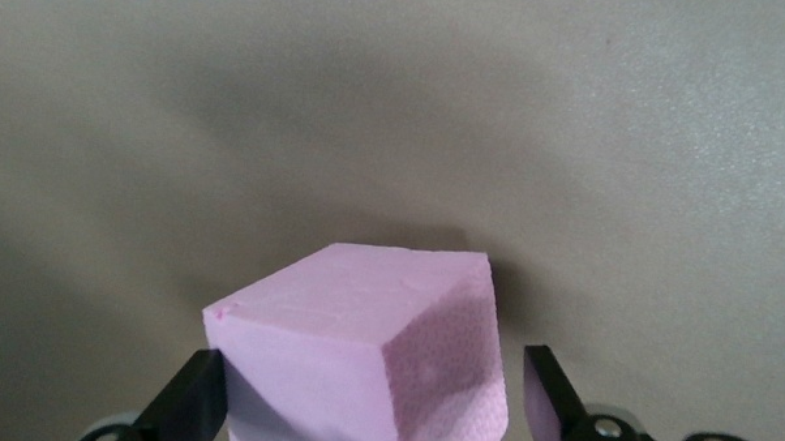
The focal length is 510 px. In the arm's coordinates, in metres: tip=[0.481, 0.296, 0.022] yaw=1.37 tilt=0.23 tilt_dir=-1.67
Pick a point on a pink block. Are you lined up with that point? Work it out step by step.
Pink block: at (361, 351)
Spot straight below the gripper: (376, 355)
Offset right in the picture ≈ 0.009 m, ignoring height (the point only appears left of the landing spot because of the viewpoint)
Offset up in the picture ≈ 0.024 m
Picture right, in the arm's axes = (cos(yaw), sin(yaw)) = (cos(1.37), sin(1.37)) = (0.199, 0.980)
Picture up, in the arm's axes = (-sin(yaw), cos(yaw)) = (-0.980, 0.199)
Move = offset right · picture right + offset up · picture up = 0.009 · (0.199, 0.980) + 0.024 · (-0.980, 0.199) = (-0.022, 0.014) m
Target = tip + move = (0.481, 0.296) + (-0.022, 0.014) = (0.459, 0.310) m
Distance to move = √((-0.022)² + 0.014²) = 0.026 m
Lined up (within 0.02 m)? 0.026 ≥ 0.02, so no
